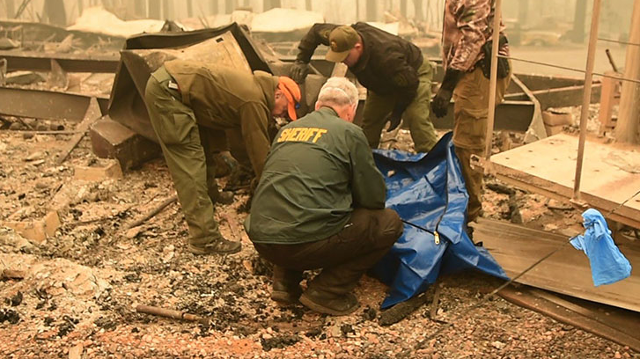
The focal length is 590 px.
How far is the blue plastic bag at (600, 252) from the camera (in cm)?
247.1
